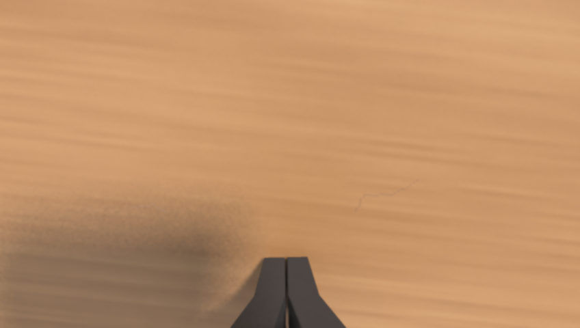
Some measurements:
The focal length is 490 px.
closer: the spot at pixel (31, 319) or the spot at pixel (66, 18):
The spot at pixel (66, 18)
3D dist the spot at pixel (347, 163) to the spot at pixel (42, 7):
77 mm
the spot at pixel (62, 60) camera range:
112 mm
